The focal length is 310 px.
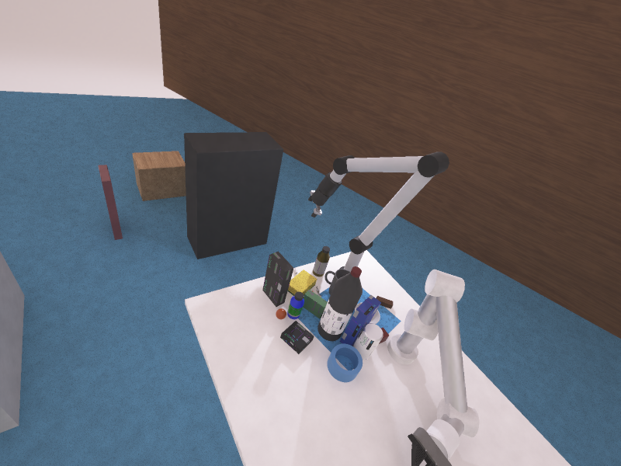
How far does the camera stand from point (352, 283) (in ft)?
2.99

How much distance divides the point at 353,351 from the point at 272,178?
1.44 m

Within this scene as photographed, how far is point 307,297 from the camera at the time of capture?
1.11 meters

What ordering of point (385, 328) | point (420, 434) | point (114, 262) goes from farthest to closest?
point (114, 262)
point (385, 328)
point (420, 434)

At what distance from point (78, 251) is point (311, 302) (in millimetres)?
1866

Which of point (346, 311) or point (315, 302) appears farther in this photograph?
point (315, 302)

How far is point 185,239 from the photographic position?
239.8 centimetres

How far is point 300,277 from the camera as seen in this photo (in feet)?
3.97

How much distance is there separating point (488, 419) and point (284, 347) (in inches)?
26.94

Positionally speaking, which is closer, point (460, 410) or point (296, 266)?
point (460, 410)

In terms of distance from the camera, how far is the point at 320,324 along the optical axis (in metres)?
1.06

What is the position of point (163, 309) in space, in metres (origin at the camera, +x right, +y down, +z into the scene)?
(-0.909, 0.473, 1.900)

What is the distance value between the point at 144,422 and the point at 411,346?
4.237 ft

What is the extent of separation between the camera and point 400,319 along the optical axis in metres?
1.21

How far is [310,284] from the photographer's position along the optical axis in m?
1.19

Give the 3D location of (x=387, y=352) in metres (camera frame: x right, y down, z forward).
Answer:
(0.271, 0.420, 1.077)

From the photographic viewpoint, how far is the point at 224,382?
88.1 centimetres
